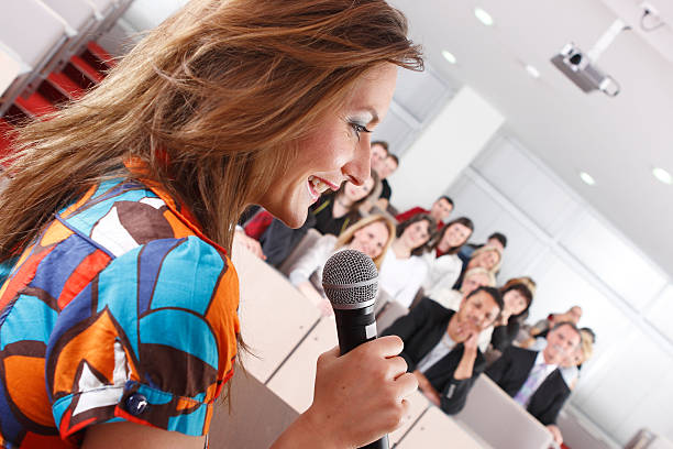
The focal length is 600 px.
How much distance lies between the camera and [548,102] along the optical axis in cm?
677

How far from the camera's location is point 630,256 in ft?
32.0

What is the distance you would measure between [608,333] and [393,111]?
204 inches

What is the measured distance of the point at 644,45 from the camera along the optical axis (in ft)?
12.8

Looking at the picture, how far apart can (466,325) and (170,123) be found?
3.74 meters

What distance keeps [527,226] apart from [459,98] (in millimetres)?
2518

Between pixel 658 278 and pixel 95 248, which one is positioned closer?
pixel 95 248

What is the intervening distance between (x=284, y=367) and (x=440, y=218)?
14.8ft

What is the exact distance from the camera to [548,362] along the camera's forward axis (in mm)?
5195

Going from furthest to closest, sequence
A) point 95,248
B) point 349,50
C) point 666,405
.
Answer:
point 666,405 → point 349,50 → point 95,248

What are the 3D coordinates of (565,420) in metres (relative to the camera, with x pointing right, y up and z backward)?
(2.34, -2.00, -6.10)

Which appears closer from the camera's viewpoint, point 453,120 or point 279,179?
point 279,179

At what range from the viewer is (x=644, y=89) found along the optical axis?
14.0 feet

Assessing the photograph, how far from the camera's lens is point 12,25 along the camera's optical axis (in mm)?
4645

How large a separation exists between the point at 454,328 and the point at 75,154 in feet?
12.3

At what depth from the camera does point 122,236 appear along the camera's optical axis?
59 cm

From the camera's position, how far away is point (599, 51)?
13.7ft

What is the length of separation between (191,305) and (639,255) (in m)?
10.5

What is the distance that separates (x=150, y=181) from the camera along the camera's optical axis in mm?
690

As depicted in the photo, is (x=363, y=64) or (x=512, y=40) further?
(x=512, y=40)

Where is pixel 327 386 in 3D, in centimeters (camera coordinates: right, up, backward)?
(-1, -20, -73)

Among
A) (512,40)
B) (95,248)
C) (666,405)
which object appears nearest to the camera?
(95,248)

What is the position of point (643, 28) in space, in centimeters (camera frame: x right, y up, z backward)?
(190, 121, -369)
